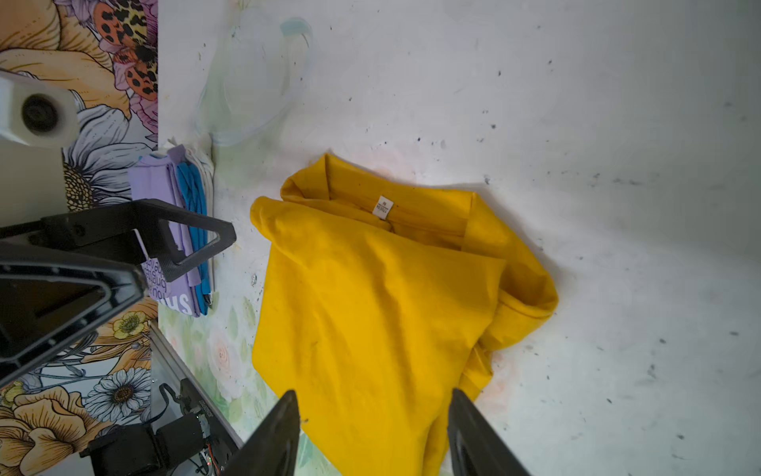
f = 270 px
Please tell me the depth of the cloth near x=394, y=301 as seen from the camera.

Roughly 6.5 in from the viewpoint.

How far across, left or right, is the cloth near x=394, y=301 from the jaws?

0.6 in right or so.

